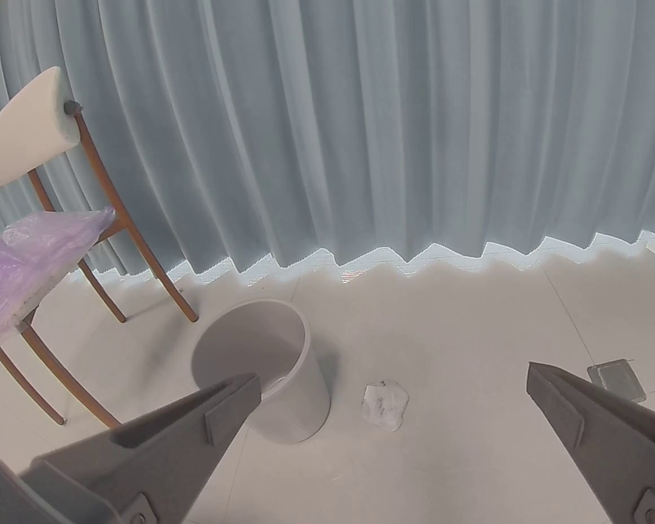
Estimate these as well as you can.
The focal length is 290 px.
Estimate how far from the lens the spot at pixel 386,143 is. Tell me briefly.
Roughly 28.0 inches from the viewpoint.

how far away is the spot at pixel 386,143 from the spot at pixel 536,318
Tell me briefly.
It comes to 23.8 inches.

The spot at pixel 462,187: less than 69 inches from camera?
yep

what is distance between the spot at pixel 235,33 and the spot at pixel 273,137
Tell me briefly.
It comes to 11.5 inches.

